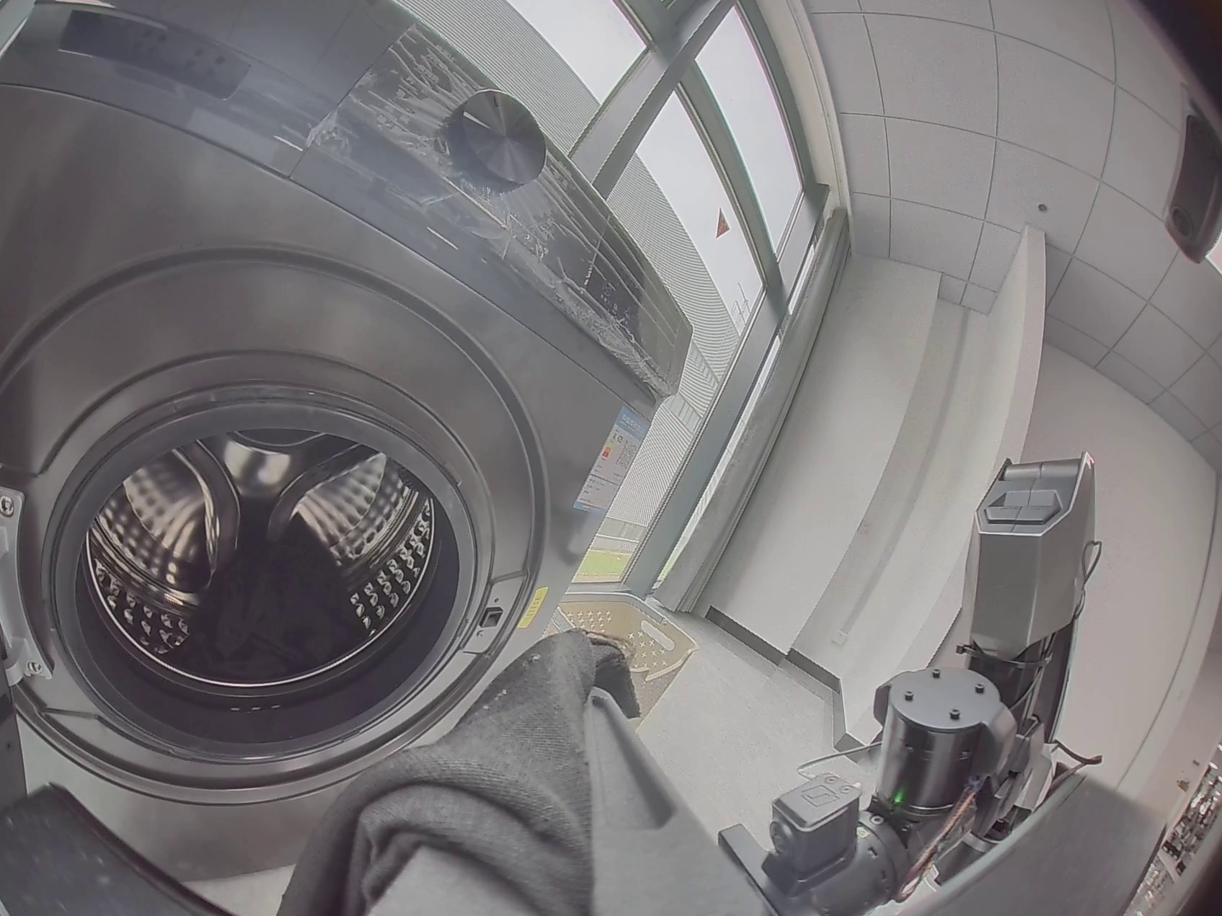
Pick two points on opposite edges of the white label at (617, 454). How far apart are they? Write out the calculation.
Actual size ~ 11.2 cm
Edges: (589, 510), (637, 415)
Apparent size = sqrt((637 - 589)**2 + (510 - 415)**2) = 106 px
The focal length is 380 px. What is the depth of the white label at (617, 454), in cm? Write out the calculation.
Depth = focal length * actual size / apparent size = 380 * 11.2 / 106 = 40.2 cm
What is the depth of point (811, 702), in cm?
165.9
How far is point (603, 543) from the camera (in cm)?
182.5
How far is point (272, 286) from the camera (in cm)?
14.1
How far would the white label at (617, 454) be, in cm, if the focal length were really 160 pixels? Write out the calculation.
Depth = focal length * actual size / apparent size = 160 * 11.2 / 106 = 16.9 cm
